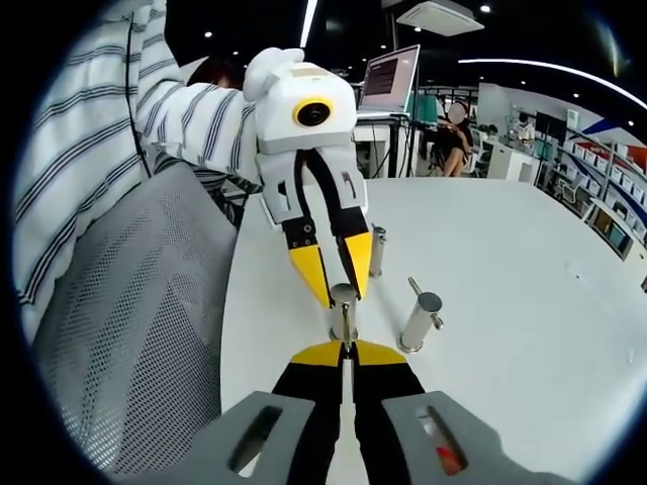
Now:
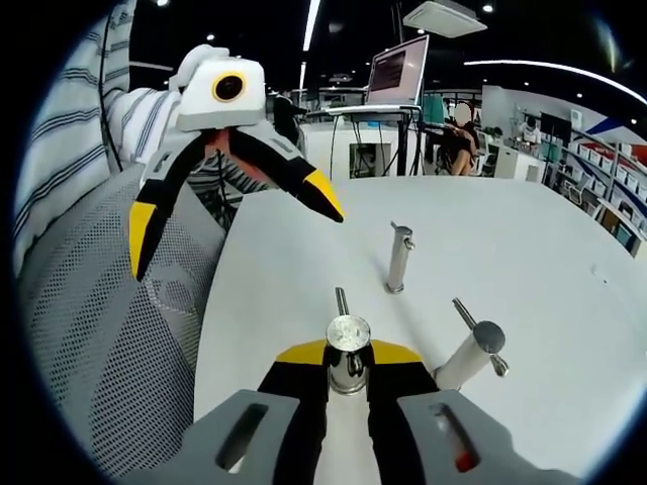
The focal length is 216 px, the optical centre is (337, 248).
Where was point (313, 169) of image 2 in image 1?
moved
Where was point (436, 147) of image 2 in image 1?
[429, 144]
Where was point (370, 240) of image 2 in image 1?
hidden
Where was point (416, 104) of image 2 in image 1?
[405, 111]
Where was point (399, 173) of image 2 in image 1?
[390, 172]
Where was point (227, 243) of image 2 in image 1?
[239, 240]
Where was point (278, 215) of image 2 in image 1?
hidden
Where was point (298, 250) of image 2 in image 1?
hidden
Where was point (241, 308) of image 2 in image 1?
[255, 290]
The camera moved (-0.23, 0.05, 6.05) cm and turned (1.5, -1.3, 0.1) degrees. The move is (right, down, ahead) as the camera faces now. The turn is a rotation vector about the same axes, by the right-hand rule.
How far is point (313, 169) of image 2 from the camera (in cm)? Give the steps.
In image 1: it moved, so can't triangulate
Depth by eye ≈ 17.9 cm
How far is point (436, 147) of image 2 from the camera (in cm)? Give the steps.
In image 1: (429, 144)
Lens distortion: too large to triangulate
Depth by eye ≈ 215.2 cm
